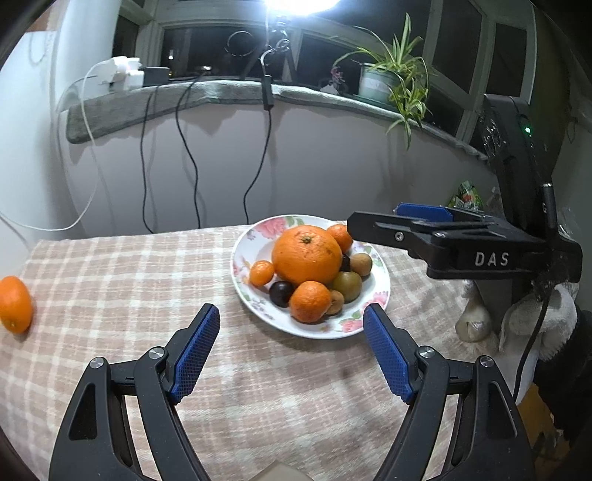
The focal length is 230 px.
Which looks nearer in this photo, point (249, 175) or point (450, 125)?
point (249, 175)

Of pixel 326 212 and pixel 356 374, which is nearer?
pixel 356 374

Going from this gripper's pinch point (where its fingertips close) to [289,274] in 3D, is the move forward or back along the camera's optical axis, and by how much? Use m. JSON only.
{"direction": "forward", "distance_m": 0.088}

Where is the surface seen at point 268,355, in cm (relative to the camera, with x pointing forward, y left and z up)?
(19.0, 2.2, -10.0)

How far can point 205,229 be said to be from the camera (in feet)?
1.00

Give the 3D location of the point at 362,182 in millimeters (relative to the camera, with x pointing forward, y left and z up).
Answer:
(552, -182, 164)

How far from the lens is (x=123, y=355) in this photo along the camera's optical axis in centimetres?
15.1

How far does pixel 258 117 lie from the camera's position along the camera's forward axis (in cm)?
37.7

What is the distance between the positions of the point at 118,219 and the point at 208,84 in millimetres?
353

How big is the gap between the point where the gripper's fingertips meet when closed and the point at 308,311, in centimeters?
6.3

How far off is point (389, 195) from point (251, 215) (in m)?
0.40

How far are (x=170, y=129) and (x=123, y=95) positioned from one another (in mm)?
125

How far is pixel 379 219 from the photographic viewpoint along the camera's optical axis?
0.13m

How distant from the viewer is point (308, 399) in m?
0.16

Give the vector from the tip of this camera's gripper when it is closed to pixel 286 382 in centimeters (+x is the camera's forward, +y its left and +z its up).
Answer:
(4.2, 0.4, -8.4)

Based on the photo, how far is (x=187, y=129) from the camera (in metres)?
0.35

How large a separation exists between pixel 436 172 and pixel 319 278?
2.098ft

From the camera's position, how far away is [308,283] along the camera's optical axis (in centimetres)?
19.6

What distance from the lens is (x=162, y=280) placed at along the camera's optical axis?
22.7cm

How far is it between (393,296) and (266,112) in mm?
379

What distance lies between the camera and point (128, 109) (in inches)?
10.71

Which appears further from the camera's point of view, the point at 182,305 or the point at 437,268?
the point at 182,305

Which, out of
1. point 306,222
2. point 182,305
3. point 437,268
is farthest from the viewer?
point 306,222

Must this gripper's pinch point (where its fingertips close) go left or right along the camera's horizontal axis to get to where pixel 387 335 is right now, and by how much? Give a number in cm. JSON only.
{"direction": "right", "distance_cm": 4.1}

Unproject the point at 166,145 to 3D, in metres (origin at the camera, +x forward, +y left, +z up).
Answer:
(0.355, 0.238, 0.192)

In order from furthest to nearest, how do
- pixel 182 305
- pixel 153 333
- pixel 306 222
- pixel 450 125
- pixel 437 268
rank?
pixel 450 125, pixel 306 222, pixel 182 305, pixel 153 333, pixel 437 268

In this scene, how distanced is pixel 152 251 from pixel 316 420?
0.27m
